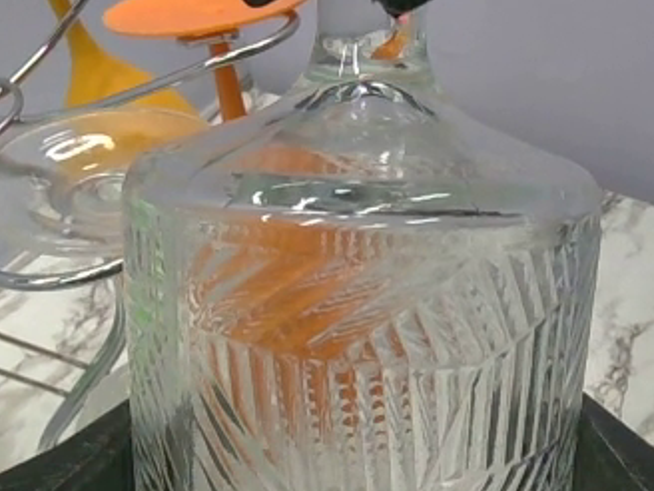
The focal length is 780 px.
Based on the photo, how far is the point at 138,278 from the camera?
0.099 meters

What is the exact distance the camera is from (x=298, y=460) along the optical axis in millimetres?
92

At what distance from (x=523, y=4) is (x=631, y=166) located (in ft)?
0.601

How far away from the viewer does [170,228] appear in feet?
0.301

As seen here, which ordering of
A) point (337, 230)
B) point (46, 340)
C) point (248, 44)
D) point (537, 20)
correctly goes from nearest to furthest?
point (337, 230) < point (248, 44) < point (46, 340) < point (537, 20)

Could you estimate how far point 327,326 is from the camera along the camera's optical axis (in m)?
0.087

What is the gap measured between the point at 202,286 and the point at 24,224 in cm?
12.8

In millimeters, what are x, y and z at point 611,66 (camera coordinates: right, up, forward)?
(254, 159, 690)

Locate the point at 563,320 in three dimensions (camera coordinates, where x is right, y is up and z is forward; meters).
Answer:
(0.029, -0.009, 0.095)

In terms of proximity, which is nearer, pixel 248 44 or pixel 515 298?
pixel 515 298

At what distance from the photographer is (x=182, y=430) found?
0.098 metres

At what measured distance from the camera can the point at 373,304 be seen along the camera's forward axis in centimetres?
8.7

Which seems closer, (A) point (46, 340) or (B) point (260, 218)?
(B) point (260, 218)

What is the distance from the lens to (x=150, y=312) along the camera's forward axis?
0.322 feet

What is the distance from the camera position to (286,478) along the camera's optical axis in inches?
3.64

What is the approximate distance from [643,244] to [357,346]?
2.087 ft

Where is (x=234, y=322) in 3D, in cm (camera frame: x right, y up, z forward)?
(-1.0, -0.9, 9.0)

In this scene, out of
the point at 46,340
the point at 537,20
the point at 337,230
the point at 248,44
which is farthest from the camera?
the point at 537,20

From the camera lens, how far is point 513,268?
8.8 cm

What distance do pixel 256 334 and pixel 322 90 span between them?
0.033 m

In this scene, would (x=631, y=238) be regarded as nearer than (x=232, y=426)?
No

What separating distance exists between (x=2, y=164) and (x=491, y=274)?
0.560 feet

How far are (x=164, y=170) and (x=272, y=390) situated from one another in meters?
0.030
